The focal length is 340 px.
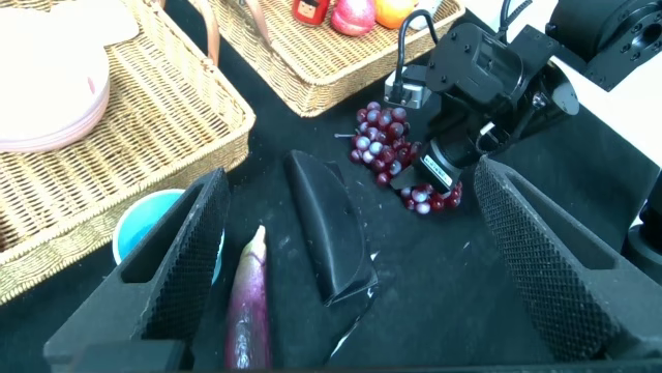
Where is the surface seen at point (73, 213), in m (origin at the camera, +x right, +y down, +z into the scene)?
(-0.244, 0.028, 0.323)

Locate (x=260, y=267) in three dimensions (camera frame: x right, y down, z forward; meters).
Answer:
(-0.063, 0.081, 0.329)

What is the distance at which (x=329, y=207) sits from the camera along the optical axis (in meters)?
0.37

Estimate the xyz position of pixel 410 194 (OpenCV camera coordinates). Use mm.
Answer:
(111, 12, 432)

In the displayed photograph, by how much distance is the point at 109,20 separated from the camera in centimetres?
41.9

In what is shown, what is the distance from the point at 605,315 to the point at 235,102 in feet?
1.19

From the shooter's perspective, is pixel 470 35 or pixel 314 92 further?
pixel 314 92

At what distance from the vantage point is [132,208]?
10.07 inches

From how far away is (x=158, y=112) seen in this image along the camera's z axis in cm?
40.2

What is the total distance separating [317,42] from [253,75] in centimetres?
13.0

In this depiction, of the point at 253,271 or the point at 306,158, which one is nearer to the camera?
the point at 253,271

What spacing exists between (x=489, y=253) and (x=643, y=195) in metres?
0.39

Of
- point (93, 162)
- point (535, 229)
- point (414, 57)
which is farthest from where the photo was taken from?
point (414, 57)

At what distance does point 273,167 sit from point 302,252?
0.372 ft

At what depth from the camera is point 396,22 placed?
1.934ft

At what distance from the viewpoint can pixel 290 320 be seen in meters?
0.34

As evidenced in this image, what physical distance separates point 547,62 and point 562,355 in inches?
11.23

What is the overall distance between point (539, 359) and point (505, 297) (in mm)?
74

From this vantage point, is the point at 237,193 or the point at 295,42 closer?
the point at 237,193

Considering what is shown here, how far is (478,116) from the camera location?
31.5 cm

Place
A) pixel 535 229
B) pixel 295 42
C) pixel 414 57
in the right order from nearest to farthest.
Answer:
1. pixel 535 229
2. pixel 295 42
3. pixel 414 57

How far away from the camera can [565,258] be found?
0.258 ft

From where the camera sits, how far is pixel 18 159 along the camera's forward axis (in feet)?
1.09
